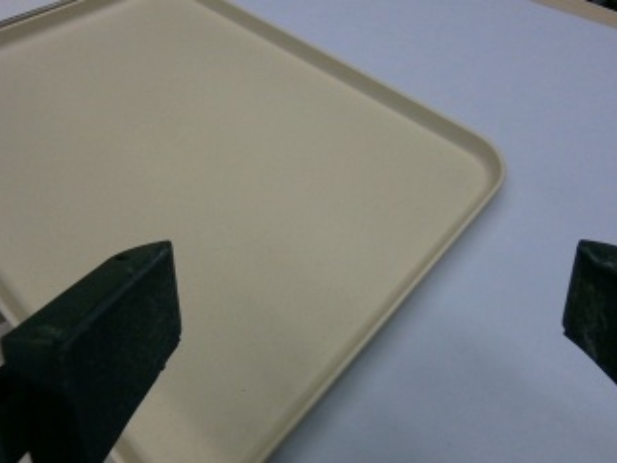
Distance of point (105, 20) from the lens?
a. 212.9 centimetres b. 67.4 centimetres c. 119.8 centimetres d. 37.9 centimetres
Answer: d.
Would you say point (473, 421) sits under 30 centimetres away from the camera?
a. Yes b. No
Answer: a.
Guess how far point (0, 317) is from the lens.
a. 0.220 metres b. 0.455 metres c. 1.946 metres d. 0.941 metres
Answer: a.
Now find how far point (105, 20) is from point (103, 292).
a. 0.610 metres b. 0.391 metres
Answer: b.
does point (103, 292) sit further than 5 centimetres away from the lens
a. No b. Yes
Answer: b.
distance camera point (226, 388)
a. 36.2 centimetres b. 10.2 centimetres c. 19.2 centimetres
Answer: c.
